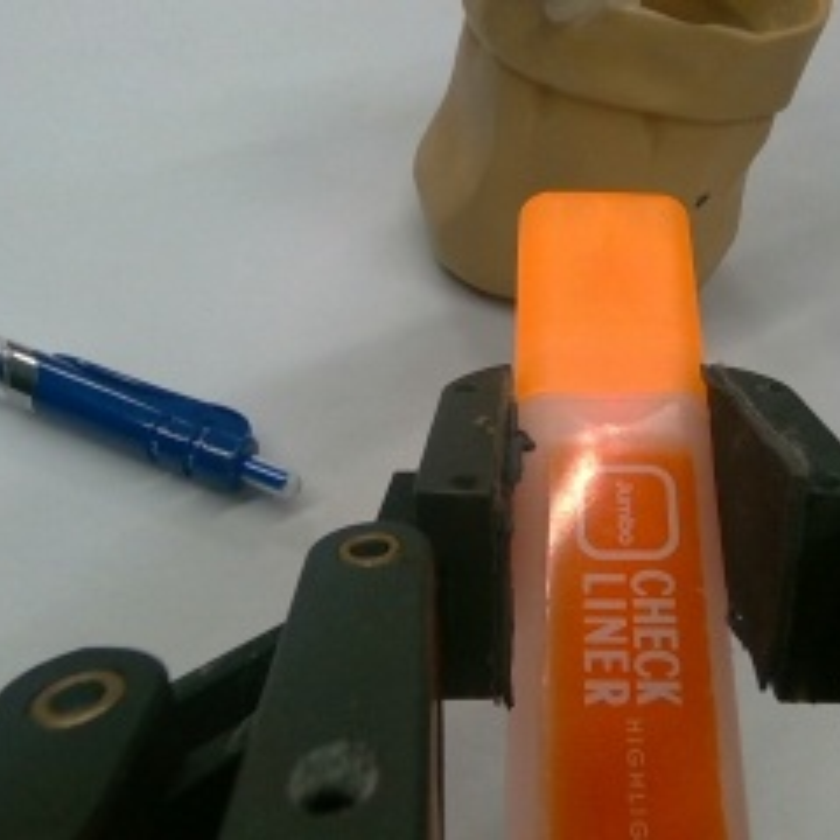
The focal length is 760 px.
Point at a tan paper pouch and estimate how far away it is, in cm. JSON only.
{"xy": [614, 148], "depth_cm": 15.8}
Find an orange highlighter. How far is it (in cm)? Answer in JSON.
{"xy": [614, 456], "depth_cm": 8.4}
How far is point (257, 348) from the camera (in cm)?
17.5
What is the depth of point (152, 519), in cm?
14.4
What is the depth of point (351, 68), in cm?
25.5
